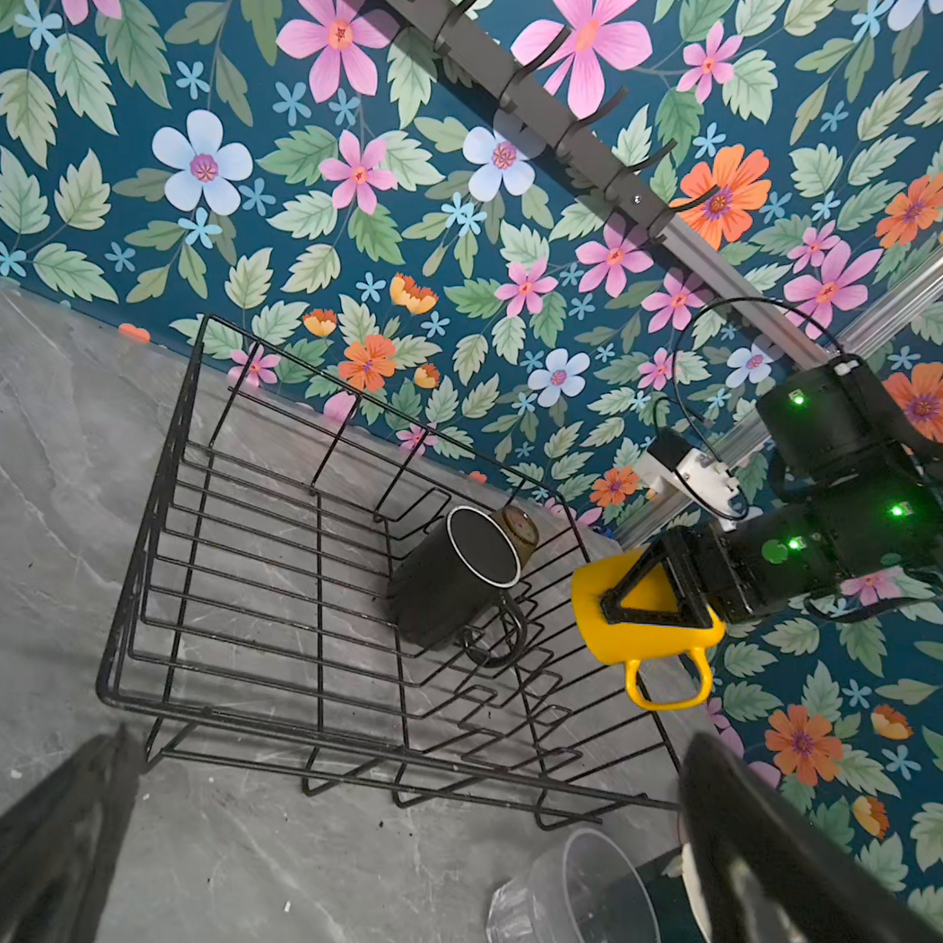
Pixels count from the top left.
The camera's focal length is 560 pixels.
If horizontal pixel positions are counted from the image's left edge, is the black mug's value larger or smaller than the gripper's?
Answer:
Larger.
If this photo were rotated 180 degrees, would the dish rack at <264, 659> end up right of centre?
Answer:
Yes.
